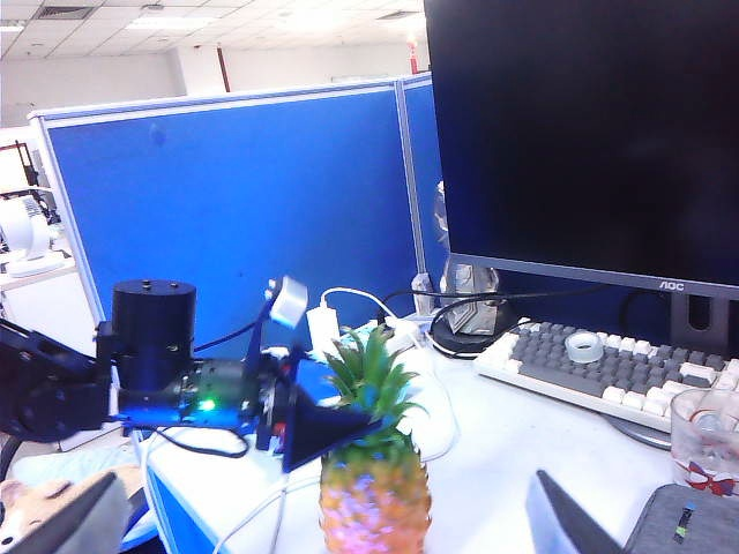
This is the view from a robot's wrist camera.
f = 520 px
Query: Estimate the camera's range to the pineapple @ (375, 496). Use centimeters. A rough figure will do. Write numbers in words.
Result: Forty-five centimetres
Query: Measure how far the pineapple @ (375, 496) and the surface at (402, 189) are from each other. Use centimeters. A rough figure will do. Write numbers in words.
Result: Seventy-one centimetres
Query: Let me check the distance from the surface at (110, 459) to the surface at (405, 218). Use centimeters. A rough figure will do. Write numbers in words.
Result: Seventy-seven centimetres
